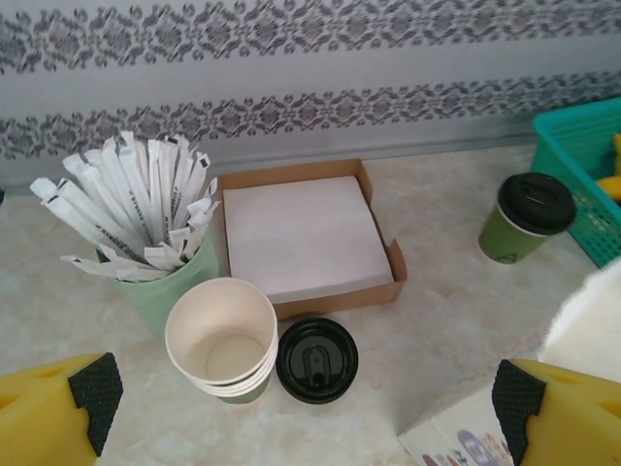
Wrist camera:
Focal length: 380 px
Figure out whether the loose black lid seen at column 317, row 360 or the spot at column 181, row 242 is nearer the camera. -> The spot at column 181, row 242
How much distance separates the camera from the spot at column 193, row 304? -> 330 millimeters
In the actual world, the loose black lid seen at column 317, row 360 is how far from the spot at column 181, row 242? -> 223 millimeters
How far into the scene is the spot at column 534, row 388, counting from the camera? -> 79 millimeters
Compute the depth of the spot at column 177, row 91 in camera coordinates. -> 527 millimeters
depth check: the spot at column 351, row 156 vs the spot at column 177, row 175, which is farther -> The spot at column 351, row 156
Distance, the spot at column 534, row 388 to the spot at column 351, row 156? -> 606 millimeters
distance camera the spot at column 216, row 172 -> 624 millimeters
